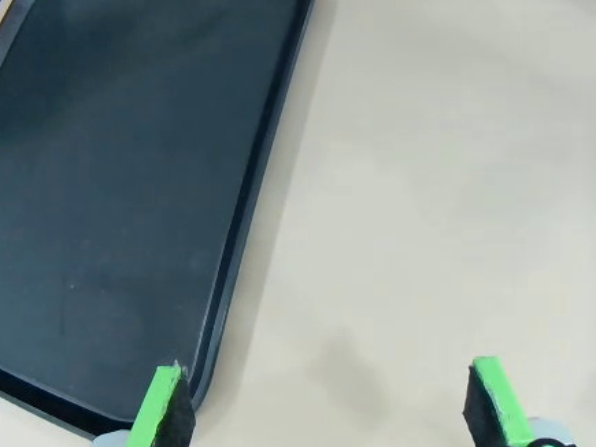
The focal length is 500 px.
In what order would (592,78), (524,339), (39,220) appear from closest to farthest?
(524,339), (592,78), (39,220)

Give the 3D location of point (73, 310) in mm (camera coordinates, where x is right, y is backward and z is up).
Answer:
(-140, -285, -53)

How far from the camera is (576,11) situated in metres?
0.29

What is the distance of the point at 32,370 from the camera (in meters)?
0.28

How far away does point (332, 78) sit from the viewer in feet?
0.98

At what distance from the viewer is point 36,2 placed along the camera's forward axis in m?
0.36

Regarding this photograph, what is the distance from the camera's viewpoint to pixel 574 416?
22.9 centimetres

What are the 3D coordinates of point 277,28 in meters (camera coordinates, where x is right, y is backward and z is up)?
(-0.015, -0.310, 0.128)

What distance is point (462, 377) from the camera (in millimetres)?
245

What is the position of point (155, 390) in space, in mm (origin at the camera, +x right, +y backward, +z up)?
(-38, -123, -44)

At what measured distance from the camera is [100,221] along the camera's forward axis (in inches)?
11.66

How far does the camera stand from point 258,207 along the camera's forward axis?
0.28m

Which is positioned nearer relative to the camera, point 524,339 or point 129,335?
point 524,339

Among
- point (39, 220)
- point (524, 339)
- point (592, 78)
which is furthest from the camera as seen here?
point (39, 220)

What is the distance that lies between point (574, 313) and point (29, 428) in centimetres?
34.3

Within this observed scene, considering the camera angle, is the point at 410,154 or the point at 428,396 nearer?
the point at 428,396

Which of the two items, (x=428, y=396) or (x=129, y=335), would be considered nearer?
(x=428, y=396)

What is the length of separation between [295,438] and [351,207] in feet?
0.43

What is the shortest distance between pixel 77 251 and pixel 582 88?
33.7cm

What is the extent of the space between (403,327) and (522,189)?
0.10 m

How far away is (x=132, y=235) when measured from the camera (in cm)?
29.0

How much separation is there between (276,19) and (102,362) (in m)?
0.24

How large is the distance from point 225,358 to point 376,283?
0.09 m
